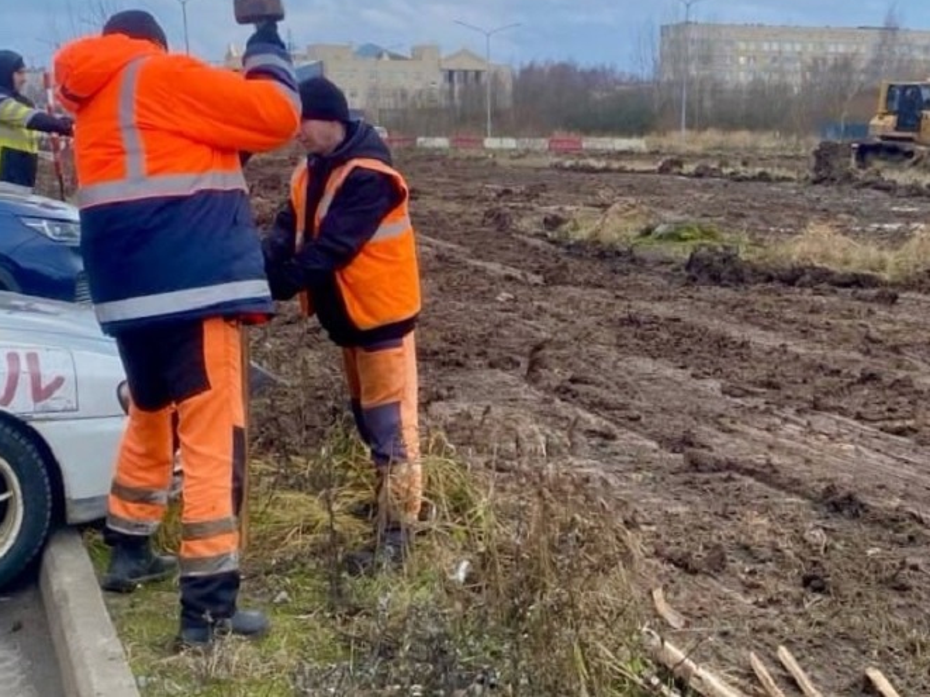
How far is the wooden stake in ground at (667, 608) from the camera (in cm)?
485.5
